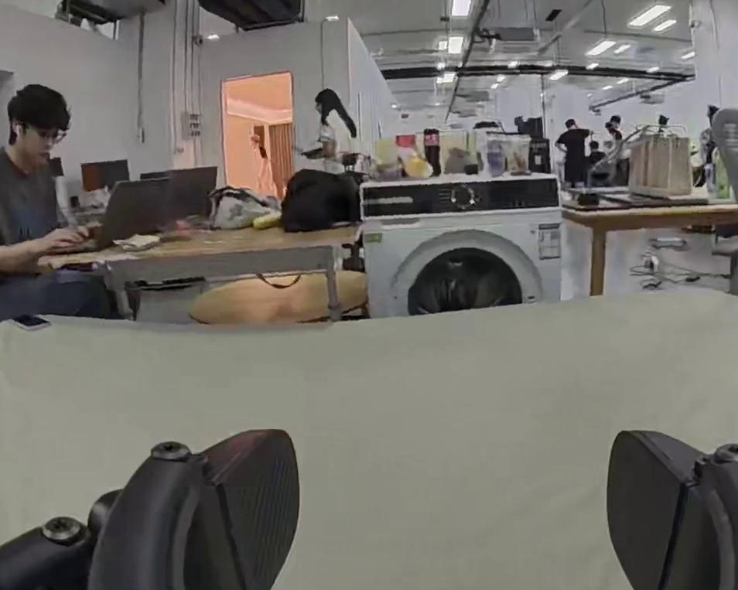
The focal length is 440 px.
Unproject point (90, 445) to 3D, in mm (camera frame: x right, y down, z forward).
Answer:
(-387, 211, 516)

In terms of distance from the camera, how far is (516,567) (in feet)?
1.008

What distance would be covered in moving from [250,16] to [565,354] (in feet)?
20.323

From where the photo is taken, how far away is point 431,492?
0.417 metres

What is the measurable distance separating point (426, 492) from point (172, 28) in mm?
6603

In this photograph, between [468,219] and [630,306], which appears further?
[468,219]

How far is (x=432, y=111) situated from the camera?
743.1 centimetres

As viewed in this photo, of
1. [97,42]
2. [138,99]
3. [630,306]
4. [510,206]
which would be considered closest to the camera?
[630,306]

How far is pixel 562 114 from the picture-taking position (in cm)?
682.9

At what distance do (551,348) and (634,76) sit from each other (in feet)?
25.832

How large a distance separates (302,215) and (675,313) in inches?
37.71

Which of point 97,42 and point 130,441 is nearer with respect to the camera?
point 130,441

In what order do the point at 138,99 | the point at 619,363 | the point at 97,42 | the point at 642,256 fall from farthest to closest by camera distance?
the point at 138,99
the point at 97,42
the point at 642,256
the point at 619,363

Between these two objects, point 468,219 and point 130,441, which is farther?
point 468,219

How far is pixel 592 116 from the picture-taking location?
673.0cm

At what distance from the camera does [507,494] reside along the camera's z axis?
0.395 metres

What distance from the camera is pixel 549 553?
0.312m

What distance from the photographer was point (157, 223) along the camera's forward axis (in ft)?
4.380

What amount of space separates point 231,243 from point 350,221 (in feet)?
1.121

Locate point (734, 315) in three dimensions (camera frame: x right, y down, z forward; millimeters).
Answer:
(736, 66, 686)

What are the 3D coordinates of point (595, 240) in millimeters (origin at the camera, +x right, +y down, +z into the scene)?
(690, -157, 1217)

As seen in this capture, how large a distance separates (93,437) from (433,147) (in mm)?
1408

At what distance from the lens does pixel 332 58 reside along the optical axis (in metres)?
5.592
